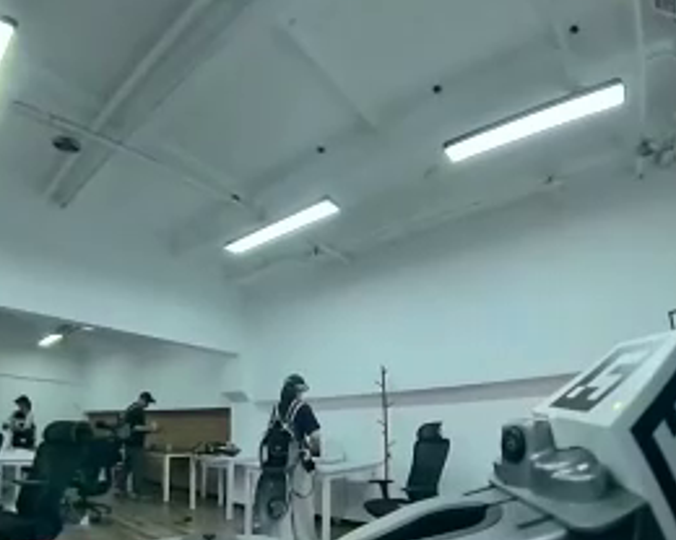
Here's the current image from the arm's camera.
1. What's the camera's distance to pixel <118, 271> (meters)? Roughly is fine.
3.7
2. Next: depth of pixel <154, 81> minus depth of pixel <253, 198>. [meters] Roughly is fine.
-1.4
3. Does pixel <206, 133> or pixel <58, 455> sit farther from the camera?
pixel <206, 133>
